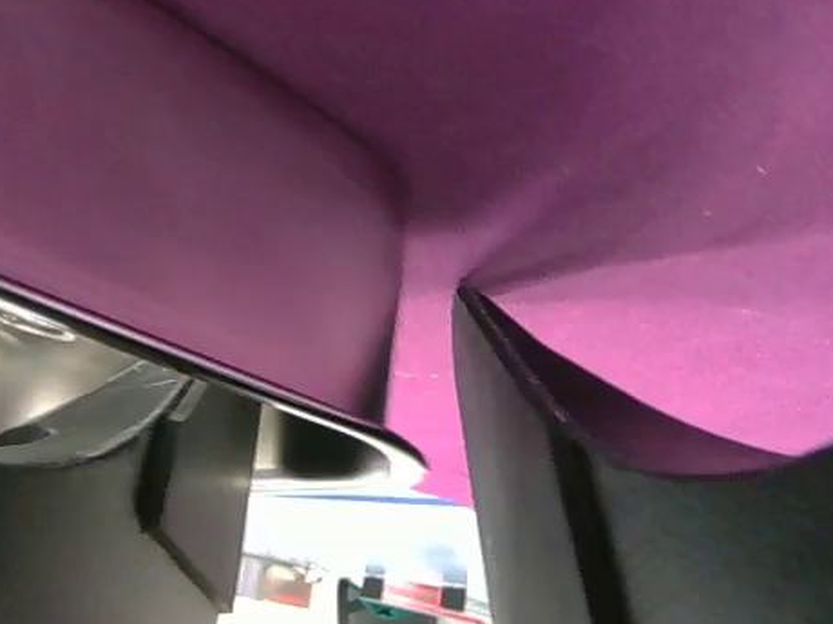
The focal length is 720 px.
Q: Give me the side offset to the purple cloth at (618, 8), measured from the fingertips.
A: 3.1 centimetres right or so.
